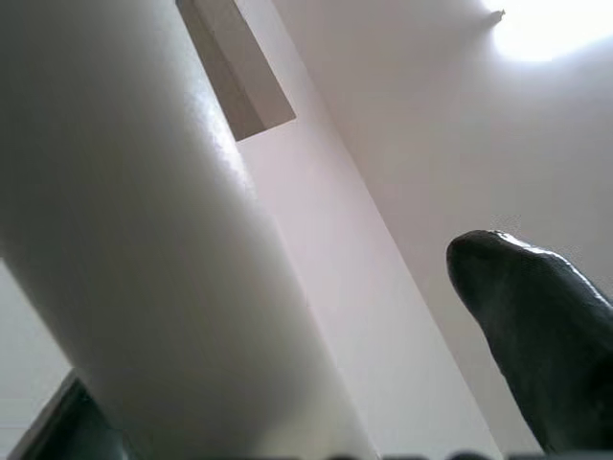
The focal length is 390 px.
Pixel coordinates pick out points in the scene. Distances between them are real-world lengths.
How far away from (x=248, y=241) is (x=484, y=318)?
0.06 m

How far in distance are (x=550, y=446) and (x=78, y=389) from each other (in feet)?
0.26

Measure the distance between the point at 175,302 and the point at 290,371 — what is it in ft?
0.07

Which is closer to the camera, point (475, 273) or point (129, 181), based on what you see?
point (129, 181)

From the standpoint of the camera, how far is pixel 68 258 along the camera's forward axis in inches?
2.19

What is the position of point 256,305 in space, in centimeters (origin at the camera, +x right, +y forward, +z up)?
(-0.8, 6.4, -1.4)

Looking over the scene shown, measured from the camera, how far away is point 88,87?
0.05 m

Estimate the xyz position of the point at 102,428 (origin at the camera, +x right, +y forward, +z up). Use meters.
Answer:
(-0.032, 0.062, -0.033)

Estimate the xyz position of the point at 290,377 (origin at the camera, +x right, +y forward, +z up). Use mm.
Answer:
(-2, 66, -26)

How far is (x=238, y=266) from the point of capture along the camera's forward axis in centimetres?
6.4

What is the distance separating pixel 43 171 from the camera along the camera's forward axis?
5.4cm

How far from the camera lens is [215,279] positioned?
0.200 ft

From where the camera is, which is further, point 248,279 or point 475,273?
point 475,273

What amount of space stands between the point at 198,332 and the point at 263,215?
0.02 metres

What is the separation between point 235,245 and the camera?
2.51 inches

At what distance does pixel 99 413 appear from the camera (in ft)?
0.20

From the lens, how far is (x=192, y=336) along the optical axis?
0.06m

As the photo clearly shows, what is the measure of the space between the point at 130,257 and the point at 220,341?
1.9cm

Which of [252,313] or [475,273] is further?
[475,273]

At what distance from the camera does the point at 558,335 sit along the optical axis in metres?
0.06
